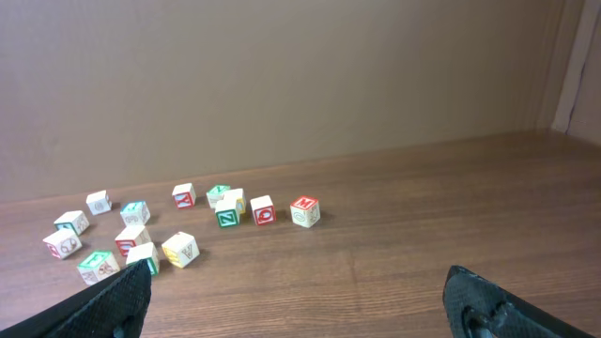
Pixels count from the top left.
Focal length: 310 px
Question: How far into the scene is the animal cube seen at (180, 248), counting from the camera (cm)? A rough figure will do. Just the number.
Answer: 38

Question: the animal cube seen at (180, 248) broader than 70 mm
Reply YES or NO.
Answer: NO.

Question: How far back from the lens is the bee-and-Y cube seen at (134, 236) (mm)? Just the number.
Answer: 415

